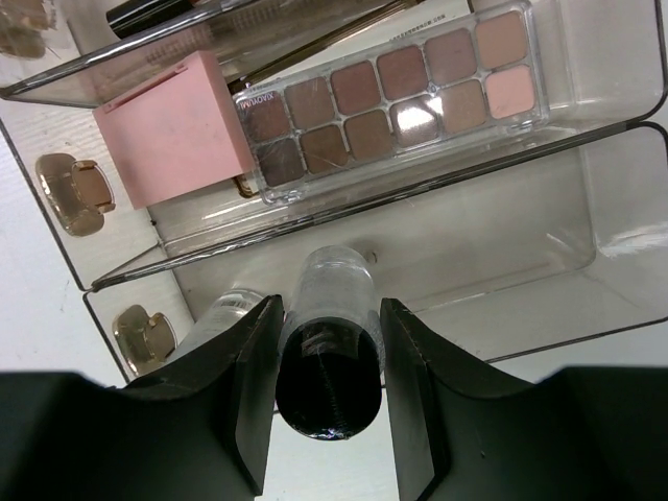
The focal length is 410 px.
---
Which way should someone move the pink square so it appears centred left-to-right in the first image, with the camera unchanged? right
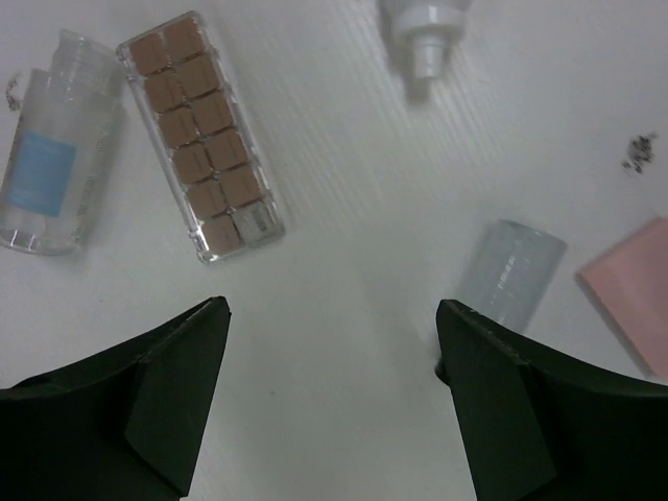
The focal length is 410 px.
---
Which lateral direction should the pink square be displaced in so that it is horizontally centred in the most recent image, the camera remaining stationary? left
